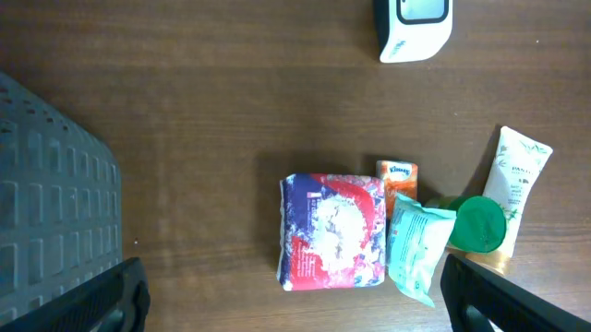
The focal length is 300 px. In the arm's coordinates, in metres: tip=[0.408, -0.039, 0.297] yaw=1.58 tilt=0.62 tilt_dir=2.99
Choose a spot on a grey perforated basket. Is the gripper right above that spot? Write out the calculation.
Grey perforated basket: pixel (60, 183)
Where the gripper would land: (269, 227)
Gap right in the image ≈ -0.175 m
Gap up in the image ≈ 0.039 m
Image right, in the arm's axes = (cos(yaw), sin(yaw)) = (cos(1.58), sin(1.58)) = (-0.009, 1.000)
Image up, in the arm's axes = (-sin(yaw), cos(yaw)) = (-1.000, -0.009)
Move = gap right × image right + gap up × image up = -0.175 × (-0.009, 1.000) + 0.039 × (-1.000, -0.009) = (-0.037, -0.175) m
Goal = tip + move = (0.408, -0.039) + (-0.037, -0.175) = (0.371, -0.214) m
Distance to move = √((-0.037)² + (-0.175)²) = 0.179 m
Lined up (within 0.02 m)? 0.179 ≥ 0.02, so no
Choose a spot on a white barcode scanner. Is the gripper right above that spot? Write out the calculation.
White barcode scanner: pixel (413, 21)
Where the gripper would land: (269, 227)
Gap right in the image ≈ 0.177 m
Gap up in the image ≈ 0.266 m
Image right, in the arm's axes = (cos(yaw), sin(yaw)) = (cos(1.58), sin(1.58)) = (-0.009, 1.000)
Image up, in the arm's axes = (-sin(yaw), cos(yaw)) = (-1.000, -0.009)
Move = gap right × image right + gap up × image up = 0.177 × (-0.009, 1.000) + 0.266 × (-1.000, -0.009) = (-0.268, 0.175) m
Goal = tip + move = (0.408, -0.039) + (-0.268, 0.175) = (0.140, 0.136) m
Distance to move = √((-0.268)² + 0.175²) = 0.320 m
Lined up (within 0.02 m)? 0.320 ≥ 0.02, so no
